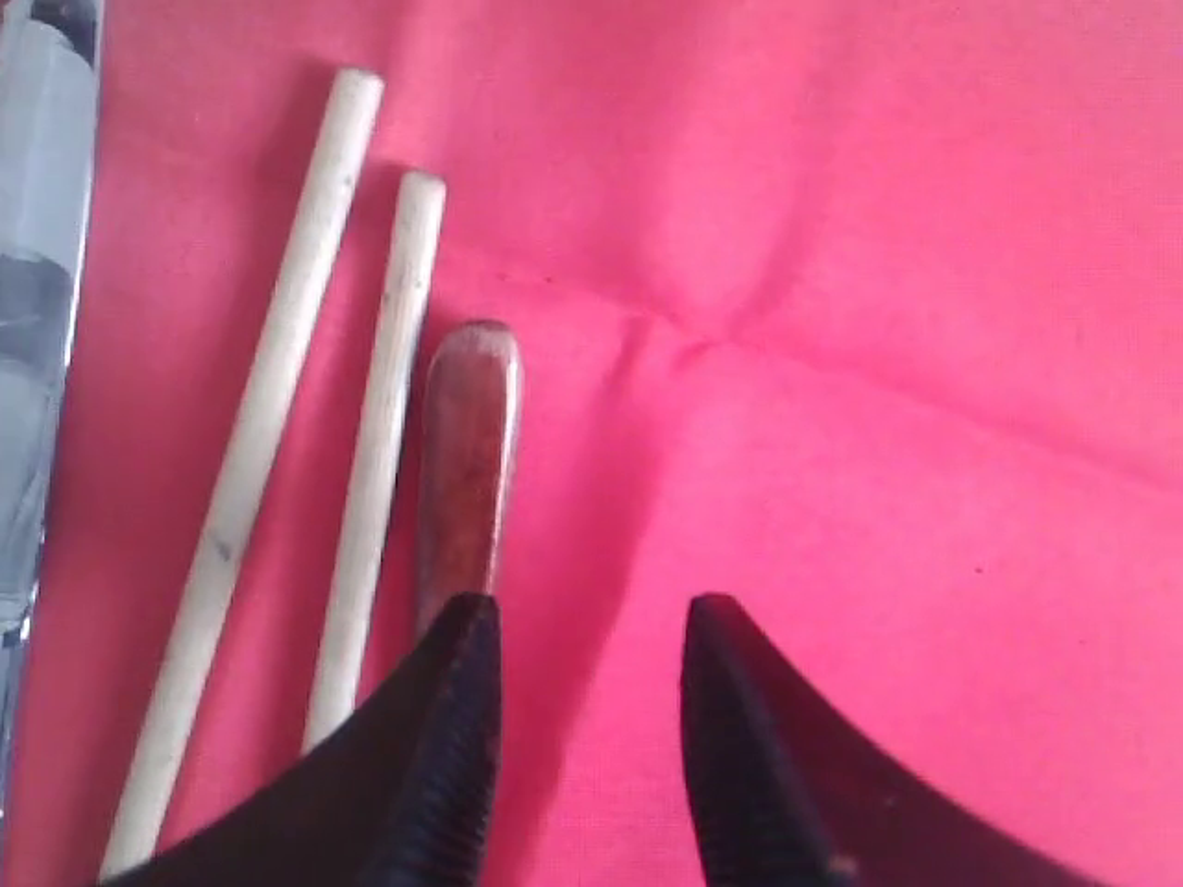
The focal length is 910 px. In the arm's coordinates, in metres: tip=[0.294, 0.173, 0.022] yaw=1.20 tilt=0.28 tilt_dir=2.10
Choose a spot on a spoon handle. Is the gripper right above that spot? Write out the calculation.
Spoon handle: pixel (466, 462)
Going straight down, the gripper lands at: (556, 579)
Gap right in the picture ≈ -0.016 m
Gap up in the picture ≈ 0.021 m
Picture right, in the arm's axes = (cos(yaw), sin(yaw)) = (cos(1.20), sin(1.20)) = (0.362, 0.932)
Picture up, in the arm's axes = (-sin(yaw), cos(yaw)) = (-0.932, 0.362)
Move = gap right × picture right + gap up × picture up = -0.016 × (0.362, 0.932) + 0.021 × (-0.932, 0.362) = (-0.025, -0.007) m
Goal = tip + move = (0.294, 0.173) + (-0.025, -0.007) = (0.269, 0.166) m
Distance to move = √((-0.025)² + (-0.007)²) = 0.026 m
Lined up (within 0.02 m)? 0.026 ≥ 0.02, so no
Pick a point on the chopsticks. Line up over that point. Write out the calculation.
Chopsticks: pixel (379, 425)
Going straight down, the gripper lands at: (556, 579)
Gap right in the picture ≈ -0.029 m
Gap up in the picture ≈ 0.026 m
Picture right, in the arm's axes = (cos(yaw), sin(yaw)) = (cos(1.20), sin(1.20)) = (0.362, 0.932)
Picture up, in the arm's axes = (-sin(yaw), cos(yaw)) = (-0.932, 0.362)
Move = gap right × picture right + gap up × picture up = -0.029 × (0.362, 0.932) + 0.026 × (-0.932, 0.362) = (-0.035, -0.018) m
Goal = tip + move = (0.294, 0.173) + (-0.035, -0.018) = (0.259, 0.155) m
Distance to move = √((-0.035)² + (-0.018)²) = 0.039 m
Already lined up (within 0.02 m)? 0.039 ≥ 0.02, so no
